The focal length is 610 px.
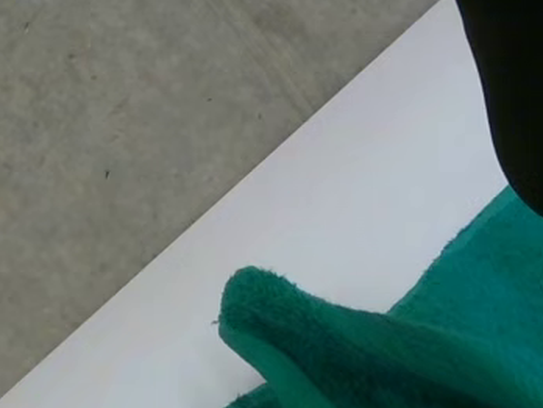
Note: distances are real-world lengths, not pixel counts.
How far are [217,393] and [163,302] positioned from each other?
0.174 metres

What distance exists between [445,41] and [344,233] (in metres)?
0.261

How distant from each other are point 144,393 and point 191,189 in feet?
0.837

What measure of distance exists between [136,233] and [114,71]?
0.551ft

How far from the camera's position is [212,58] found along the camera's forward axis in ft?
2.051

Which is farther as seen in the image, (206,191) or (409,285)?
(206,191)

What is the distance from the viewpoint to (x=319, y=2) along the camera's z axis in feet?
2.155

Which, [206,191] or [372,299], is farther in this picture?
[206,191]

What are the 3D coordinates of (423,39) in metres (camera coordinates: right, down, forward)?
(0.153, -0.168, 0.636)

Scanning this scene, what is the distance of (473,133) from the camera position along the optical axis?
1.389ft

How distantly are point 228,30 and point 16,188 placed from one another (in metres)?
0.269

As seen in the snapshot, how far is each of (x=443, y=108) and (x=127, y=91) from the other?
30.2 centimetres

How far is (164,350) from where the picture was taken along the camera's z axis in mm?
463

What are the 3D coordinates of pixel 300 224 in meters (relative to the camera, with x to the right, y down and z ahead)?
(0.021, 0.015, 0.484)

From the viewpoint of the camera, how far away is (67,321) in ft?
2.024

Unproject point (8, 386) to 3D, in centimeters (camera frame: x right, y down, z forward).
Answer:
(-26.6, 18.6, 60.6)

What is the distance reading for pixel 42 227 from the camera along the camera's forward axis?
592 millimetres

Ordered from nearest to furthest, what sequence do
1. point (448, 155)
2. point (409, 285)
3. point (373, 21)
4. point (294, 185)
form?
point (409, 285), point (448, 155), point (294, 185), point (373, 21)

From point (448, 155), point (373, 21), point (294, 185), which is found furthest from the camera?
point (373, 21)

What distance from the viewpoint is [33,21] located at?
0.554m

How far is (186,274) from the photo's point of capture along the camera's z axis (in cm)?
55.6

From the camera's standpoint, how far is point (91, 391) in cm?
48.6
